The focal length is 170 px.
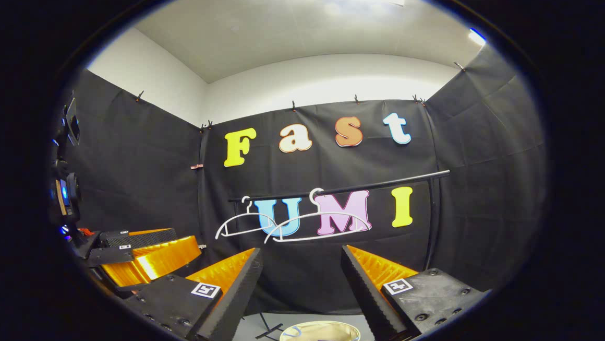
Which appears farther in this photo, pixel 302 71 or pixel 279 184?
pixel 302 71

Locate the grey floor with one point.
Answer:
[271, 325]

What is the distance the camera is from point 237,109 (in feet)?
5.584

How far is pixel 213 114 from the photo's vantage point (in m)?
1.749

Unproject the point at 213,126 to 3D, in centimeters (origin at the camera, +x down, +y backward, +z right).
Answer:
(-45.3, -128.7, -79.7)

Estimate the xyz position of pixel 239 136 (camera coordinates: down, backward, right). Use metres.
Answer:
(-0.307, -1.211, -0.495)

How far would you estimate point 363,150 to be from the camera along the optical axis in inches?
41.15

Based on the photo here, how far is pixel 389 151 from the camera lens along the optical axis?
1.015 metres

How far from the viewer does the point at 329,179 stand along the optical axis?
1030 millimetres

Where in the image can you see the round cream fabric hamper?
(346, 333)

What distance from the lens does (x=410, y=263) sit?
0.788m

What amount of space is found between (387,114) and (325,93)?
75.5 centimetres

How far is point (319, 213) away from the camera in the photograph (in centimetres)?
54.0

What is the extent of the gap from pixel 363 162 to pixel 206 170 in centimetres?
114.2

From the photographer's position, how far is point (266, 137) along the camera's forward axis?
1176mm

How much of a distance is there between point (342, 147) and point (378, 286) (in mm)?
1057

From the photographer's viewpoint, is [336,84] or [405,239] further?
[336,84]

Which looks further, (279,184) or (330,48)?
(330,48)

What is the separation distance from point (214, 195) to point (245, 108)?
1164 millimetres
